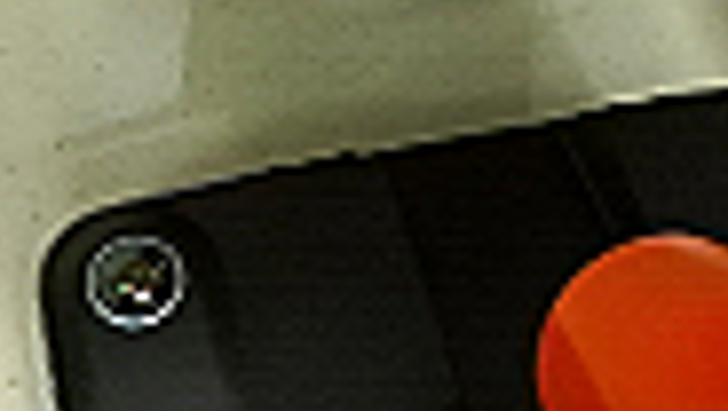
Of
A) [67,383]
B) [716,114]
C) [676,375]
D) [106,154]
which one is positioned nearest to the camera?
[676,375]

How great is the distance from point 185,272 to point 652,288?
0.370 meters

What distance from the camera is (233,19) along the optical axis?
2.738ft

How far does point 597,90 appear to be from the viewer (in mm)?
924

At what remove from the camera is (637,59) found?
0.953 meters

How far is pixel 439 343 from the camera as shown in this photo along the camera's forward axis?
0.473 metres

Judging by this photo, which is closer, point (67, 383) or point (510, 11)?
point (67, 383)

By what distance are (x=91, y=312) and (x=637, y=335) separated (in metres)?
0.387

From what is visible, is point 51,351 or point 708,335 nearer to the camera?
point 708,335

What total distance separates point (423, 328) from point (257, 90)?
0.434 metres

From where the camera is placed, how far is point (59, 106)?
774 millimetres

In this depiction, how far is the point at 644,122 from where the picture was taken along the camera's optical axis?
1.899ft

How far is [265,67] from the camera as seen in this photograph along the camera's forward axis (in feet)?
2.720

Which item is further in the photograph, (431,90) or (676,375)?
(431,90)

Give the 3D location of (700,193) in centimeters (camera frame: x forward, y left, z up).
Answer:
(56.3, -27.7, 0.9)

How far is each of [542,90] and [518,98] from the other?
0.038 meters

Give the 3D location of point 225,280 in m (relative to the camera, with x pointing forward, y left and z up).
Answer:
(0.471, 0.085, -0.047)

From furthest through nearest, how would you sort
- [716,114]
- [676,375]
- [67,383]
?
[716,114], [67,383], [676,375]

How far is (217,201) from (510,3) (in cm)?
58.9

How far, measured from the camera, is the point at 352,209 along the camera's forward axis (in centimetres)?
49.8

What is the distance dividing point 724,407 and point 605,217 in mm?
493

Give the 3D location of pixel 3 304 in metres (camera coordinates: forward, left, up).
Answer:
(0.720, 0.330, -0.090)

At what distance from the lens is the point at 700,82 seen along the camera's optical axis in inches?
38.09
